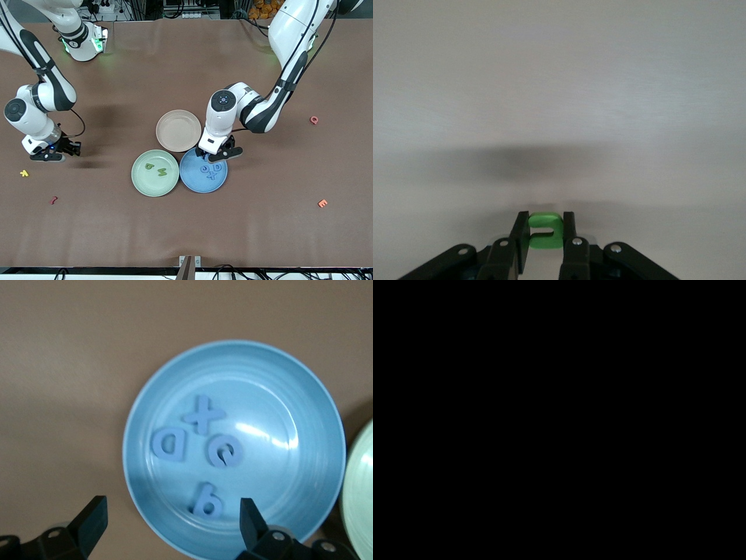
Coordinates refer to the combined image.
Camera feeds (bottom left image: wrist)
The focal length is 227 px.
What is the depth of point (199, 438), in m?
0.215
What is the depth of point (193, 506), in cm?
21.4
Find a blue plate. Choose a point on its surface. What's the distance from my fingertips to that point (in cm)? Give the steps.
Where the fingertips would meet: at (174, 507), depth ≈ 16.4 cm
Blue plate: at (291, 472), depth ≈ 21.8 cm
Forward = object depth - fingertip depth = 21.8 - 16.4 = 5.4 cm
Right of the fingertips ≈ 11.0 cm
Down from the fingertips ≈ -1.4 cm
Total distance = sqrt(forward^2 + right^2 + down^2) = sqrt(5.4^2 + 11.0^2 + (-1.4)^2) = 12.3 cm
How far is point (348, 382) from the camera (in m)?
0.228
